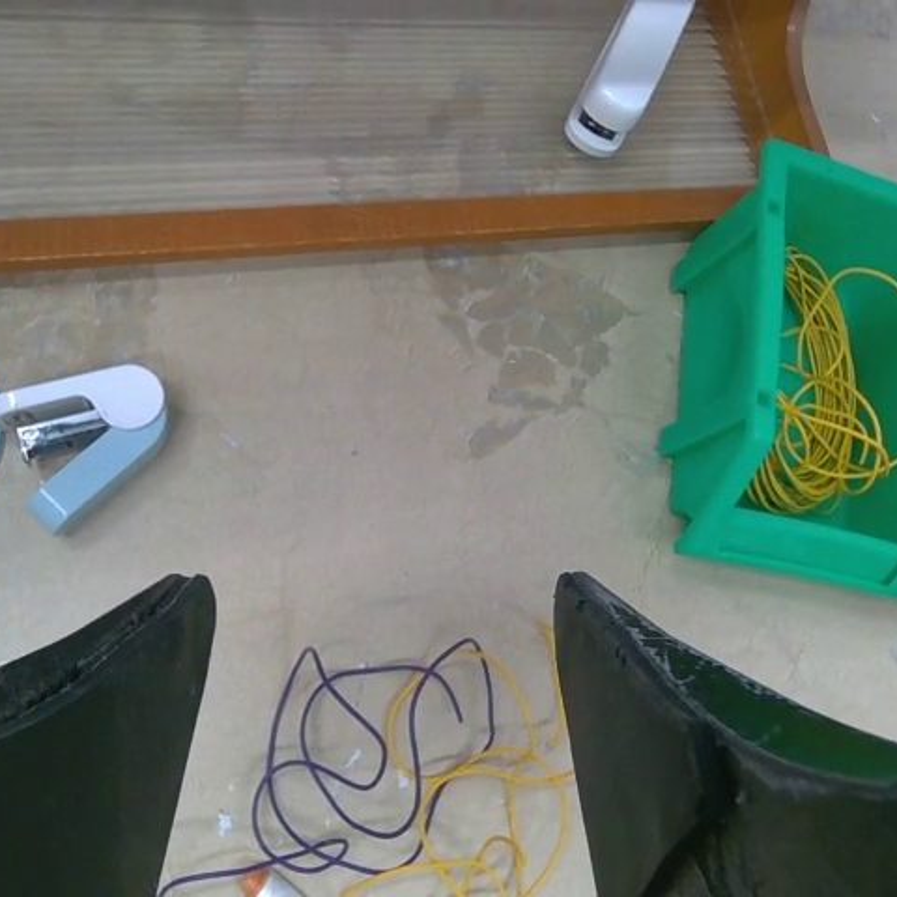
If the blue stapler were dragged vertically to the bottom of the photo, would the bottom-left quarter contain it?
yes

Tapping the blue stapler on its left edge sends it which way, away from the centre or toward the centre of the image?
toward the centre

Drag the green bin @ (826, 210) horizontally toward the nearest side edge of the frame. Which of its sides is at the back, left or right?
left

